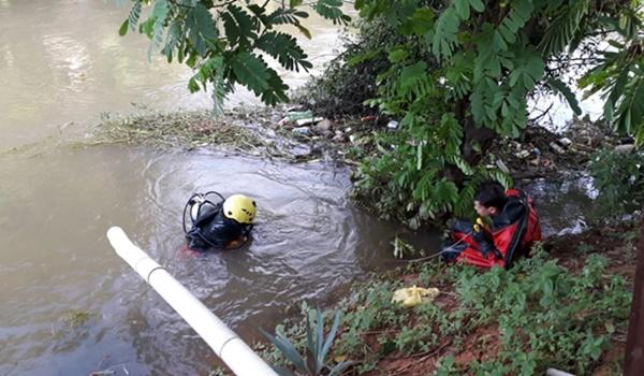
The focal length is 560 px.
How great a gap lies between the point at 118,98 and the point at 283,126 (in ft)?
8.61

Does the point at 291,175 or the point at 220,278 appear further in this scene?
the point at 291,175

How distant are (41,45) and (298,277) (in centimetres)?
803

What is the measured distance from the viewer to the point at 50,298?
12.9 ft

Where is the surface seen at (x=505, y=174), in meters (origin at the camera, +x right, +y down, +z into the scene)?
(1.30, -0.10, 3.99)

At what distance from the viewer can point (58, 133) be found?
6.42 m

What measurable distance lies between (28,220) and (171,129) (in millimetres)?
2093

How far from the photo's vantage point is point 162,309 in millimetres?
3820

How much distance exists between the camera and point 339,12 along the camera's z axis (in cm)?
249

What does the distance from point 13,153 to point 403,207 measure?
13.7 ft

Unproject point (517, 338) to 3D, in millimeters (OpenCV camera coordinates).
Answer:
(877, 675, 2508)

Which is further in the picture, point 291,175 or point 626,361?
point 291,175

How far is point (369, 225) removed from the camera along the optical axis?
186 inches

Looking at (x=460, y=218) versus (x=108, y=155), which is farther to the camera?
(x=108, y=155)

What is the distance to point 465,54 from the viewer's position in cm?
309

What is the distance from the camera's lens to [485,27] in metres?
2.82

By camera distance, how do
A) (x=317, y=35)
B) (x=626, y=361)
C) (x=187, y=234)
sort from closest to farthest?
(x=626, y=361) < (x=187, y=234) < (x=317, y=35)

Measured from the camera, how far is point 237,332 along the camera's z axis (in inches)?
143

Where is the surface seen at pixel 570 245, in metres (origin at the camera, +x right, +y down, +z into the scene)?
(1.70, 0.39, 3.84)

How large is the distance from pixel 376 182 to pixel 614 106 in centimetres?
250

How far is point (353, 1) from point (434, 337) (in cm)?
185

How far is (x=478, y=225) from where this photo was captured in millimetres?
3746

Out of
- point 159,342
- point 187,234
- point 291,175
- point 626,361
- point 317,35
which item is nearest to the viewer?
point 626,361
